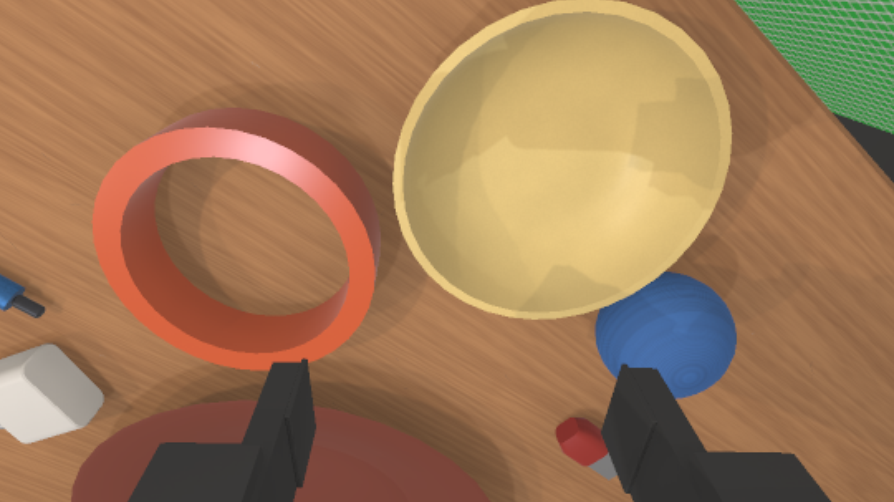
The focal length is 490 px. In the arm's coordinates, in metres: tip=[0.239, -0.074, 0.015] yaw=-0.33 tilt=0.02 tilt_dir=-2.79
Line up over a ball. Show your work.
Ball: pixel (669, 333)
Where the gripper would land: (448, 226)
Offset right in the image ≈ 0.071 m
Offset up in the image ≈ -0.023 m
Image right, in the arm's axes = (cos(yaw), sin(yaw)) = (cos(-0.33), sin(-0.33)) = (0.946, -0.324)
Image up, in the arm's axes = (-sin(yaw), cos(yaw)) = (0.324, 0.946)
Move = offset right * image right + offset up * image up = 0.071 * (0.946, -0.324) + (-0.023) * (0.324, 0.946) = (0.060, -0.045) m
Target = tip + move = (0.239, -0.074) + (0.060, -0.045) = (0.299, -0.119) m
Length of the move = sqrt(0.060^2 + (-0.045)^2) = 0.075 m
Lined up to begin with (within 0.02 m)? 0.075 >= 0.02, so no
